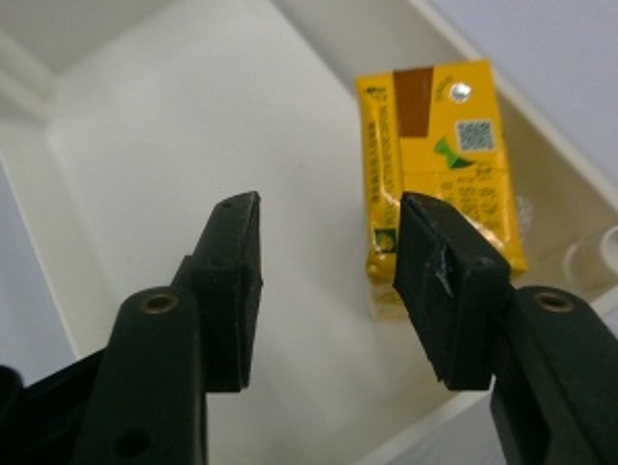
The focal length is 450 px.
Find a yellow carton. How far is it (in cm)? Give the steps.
Position in the image: (434, 144)
Edge pixels: (366, 198), (510, 179)
Apparent span = sqrt((510 - 366)^2 + (198 - 179)^2) = 145 px
True span ≈ 4.0 cm
Distance = focal length * true span / apparent span = 450 * 4.0 / 145 = 12.4 cm
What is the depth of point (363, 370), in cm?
20.7
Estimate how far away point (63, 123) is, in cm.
28.5
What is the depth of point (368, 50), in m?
0.231
